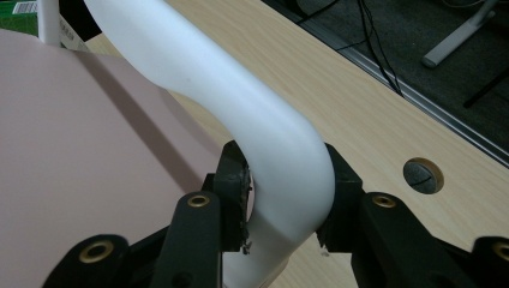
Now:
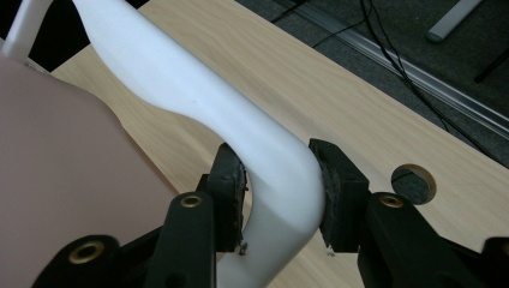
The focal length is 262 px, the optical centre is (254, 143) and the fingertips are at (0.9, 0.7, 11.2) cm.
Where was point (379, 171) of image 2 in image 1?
[393, 162]
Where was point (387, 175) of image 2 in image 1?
[399, 167]
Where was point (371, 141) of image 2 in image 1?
[385, 135]
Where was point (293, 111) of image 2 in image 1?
[313, 103]
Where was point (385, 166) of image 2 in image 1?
[398, 158]
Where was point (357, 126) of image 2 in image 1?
[372, 121]
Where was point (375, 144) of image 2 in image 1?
[389, 138]
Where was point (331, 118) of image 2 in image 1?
[349, 112]
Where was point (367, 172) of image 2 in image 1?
[381, 163]
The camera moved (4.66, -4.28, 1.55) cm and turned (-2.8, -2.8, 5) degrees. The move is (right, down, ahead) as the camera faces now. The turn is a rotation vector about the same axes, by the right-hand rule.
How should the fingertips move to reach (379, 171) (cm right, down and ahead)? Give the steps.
In image 1: (393, 162)
Lens distortion: small
Corrected for the turn = (393, 162) rotated by (2.8, 2.8, -5) degrees = (410, 136)
Shift in y = 136 - 171 = -35 px
Pixels from centre = 136 - 143 = -7 px
Depth = (focal length * move down - pixels from centre * move ahead) / shift = (262 * (-4.28) - (-7) * 1.55) / (-35) = (-1121.36 - (-10.85)) / (-35) = -1110.51 / (-35) = 31.7 cm
Right of the camera ≈ 15.3 cm
Down from the camera ≈ 3.3 cm
From the fingertips = (right, down, depth) - fingertips = (15.3, 3.3, 31.7) - (0.9, 0.7, 11.2) = (14.4, 2.6, 20.5) cm
Would closing now pinch that exact spot? no
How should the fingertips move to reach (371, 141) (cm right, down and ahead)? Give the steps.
In image 1: (385, 135)
Lens distortion: small
Corrected for the turn = (385, 135) rotated by (2.8, 2.8, -5) degrees = (400, 109)
Shift in y = 109 - 141 = -32 px
Pixels from centre = 109 - 143 = -34 px
Depth = (focal length * move down - pixels from centre * move ahead) / shift = (262 * (-4.28) - (-34) * 1.55) / (-32) = (-1121.36 - (-52.7)) / (-32) = -1068.66 / (-32) = 33.4 cm
Right of the camera ≈ 15.1 cm
Down from the camera ≈ -0.3 cm
From the fingertips = (right, down, depth) - fingertips = (15.1, -0.3, 33.4) - (0.9, 0.7, 11.2) = (14.2, -1.0, 22.2) cm
Would closing now pinch that exact spot? no
